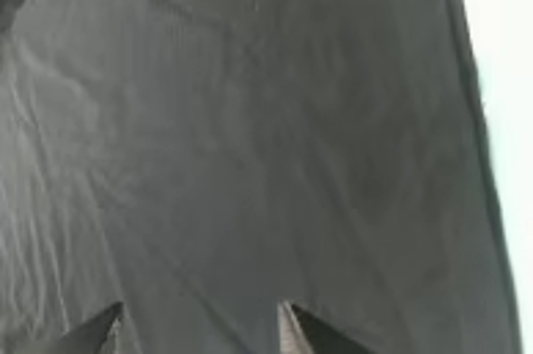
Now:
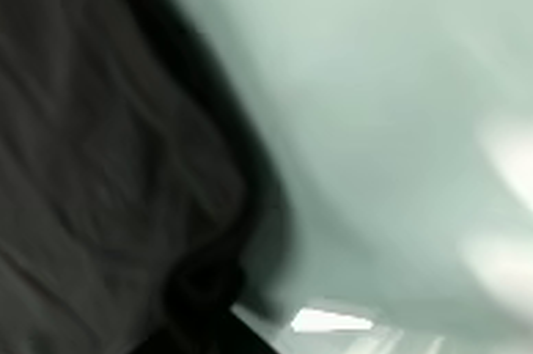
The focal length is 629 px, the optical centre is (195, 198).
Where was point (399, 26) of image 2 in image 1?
out of view
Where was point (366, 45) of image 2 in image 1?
out of view
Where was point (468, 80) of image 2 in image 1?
out of view
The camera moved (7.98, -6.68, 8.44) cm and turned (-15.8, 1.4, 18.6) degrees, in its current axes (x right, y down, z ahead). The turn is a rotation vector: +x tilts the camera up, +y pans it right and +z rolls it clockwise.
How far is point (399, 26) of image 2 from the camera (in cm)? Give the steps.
Match in image 1: out of view, so can't triangulate
Estimated depth ≈ 10.7 cm
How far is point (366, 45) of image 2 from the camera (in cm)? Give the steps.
Match in image 1: out of view, so can't triangulate
Estimated depth ≈ 11.3 cm
